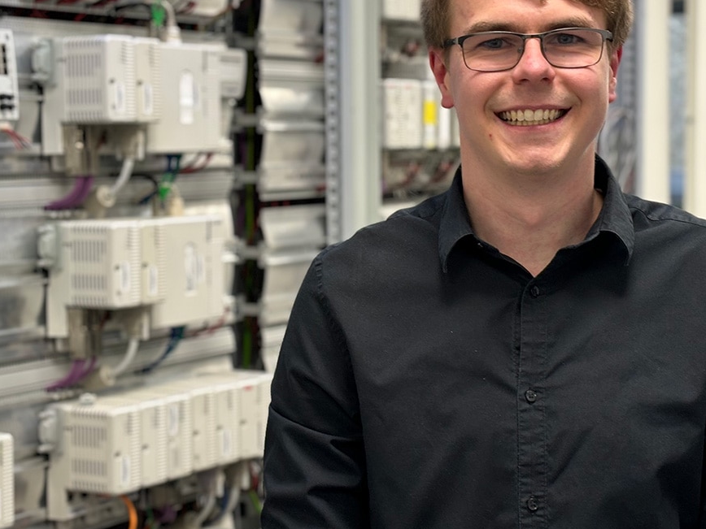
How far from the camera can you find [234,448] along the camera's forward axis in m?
2.78

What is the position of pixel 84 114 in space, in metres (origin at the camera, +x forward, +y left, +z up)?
(2.49, 0.50, 0.28)

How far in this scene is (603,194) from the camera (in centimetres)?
159

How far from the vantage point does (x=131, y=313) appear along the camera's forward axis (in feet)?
8.63

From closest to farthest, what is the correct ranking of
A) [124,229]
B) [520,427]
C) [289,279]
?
[520,427] → [124,229] → [289,279]

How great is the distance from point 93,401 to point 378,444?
4.02 feet

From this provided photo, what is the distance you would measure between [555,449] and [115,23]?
1.63 m

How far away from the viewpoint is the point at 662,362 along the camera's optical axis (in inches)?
57.8

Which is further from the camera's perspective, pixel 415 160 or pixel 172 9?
pixel 415 160

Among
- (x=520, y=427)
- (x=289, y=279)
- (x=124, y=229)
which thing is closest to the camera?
(x=520, y=427)

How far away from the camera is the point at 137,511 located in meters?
2.85

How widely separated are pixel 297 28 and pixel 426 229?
1.66 meters

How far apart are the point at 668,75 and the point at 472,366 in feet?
9.58

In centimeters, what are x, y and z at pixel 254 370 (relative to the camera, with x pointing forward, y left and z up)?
(315, 23, -25)

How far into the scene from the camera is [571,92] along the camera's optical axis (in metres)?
1.45

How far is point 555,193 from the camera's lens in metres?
1.51

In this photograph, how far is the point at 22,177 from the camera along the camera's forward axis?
2.54 metres

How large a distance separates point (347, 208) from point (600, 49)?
5.11ft

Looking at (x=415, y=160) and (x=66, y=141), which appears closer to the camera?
(x=66, y=141)

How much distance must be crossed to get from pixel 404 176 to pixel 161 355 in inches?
35.8

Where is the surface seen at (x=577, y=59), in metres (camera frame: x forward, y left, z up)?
(1.45, -0.25, 0.23)

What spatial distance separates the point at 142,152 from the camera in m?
2.60

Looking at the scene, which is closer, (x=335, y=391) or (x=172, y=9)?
(x=335, y=391)
